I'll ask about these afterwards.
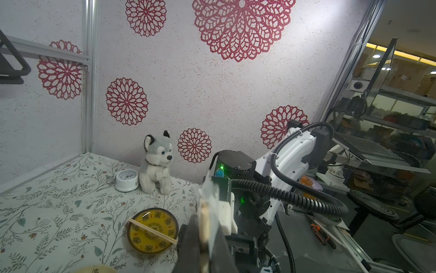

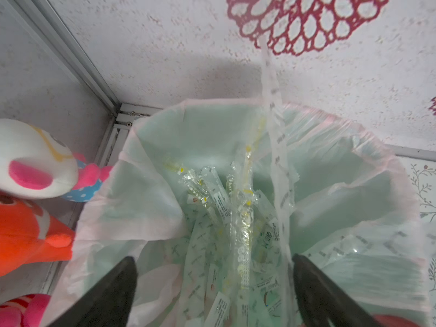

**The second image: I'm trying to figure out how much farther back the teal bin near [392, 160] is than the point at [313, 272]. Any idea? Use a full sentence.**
Relative to the camera, the teal bin near [392, 160] is deeper than the point at [313, 272] by 0.051 metres.

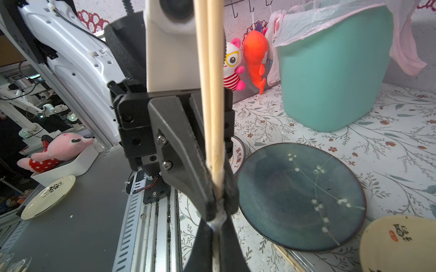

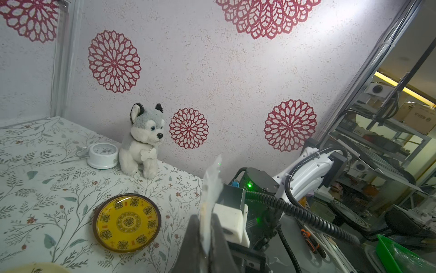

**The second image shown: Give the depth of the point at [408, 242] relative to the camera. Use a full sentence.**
The camera is separated from the point at [408, 242] by 0.111 metres.

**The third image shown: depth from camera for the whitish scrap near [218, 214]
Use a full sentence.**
The camera sees the whitish scrap near [218, 214] at a depth of 0.077 metres.

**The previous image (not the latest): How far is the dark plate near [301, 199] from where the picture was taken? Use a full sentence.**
The camera sees the dark plate near [301, 199] at a depth of 0.282 metres.

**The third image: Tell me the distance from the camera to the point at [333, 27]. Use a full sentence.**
From where the picture was taken, the point at [333, 27] is about 0.263 metres away.

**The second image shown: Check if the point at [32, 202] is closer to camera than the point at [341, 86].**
yes

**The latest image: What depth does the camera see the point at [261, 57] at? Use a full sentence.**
From where the picture was taken, the point at [261, 57] is about 0.572 metres away.

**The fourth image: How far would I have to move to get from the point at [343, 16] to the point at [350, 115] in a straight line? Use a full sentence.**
A string stretched from the point at [343, 16] to the point at [350, 115] would measure 0.325 metres.

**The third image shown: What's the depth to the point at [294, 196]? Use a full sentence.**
Measured from the camera, the point at [294, 196] is 0.291 metres away.

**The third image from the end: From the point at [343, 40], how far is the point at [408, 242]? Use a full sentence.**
As the crow flies, the point at [343, 40] to the point at [408, 242] is 0.267 metres.

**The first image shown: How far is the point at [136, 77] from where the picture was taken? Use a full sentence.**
The distance from the camera to the point at [136, 77] is 0.706 metres.

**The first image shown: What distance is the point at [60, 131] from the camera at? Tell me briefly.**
The depth of the point at [60, 131] is 0.650 metres.

